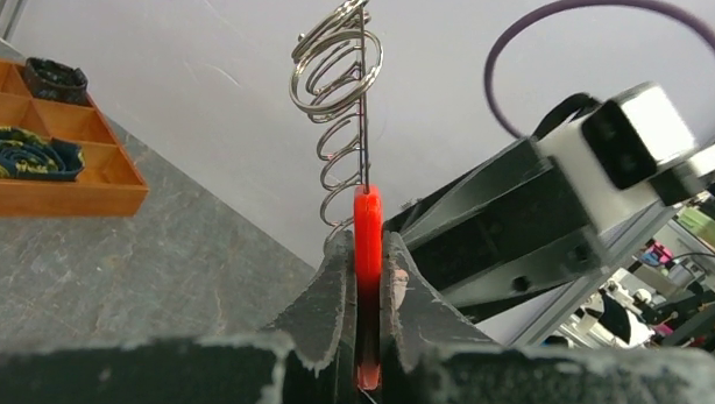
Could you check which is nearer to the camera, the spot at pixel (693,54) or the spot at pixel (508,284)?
spot at pixel (508,284)
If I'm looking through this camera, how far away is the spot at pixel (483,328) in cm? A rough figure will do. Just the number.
87
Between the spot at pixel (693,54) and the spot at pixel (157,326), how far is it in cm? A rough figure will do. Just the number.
78
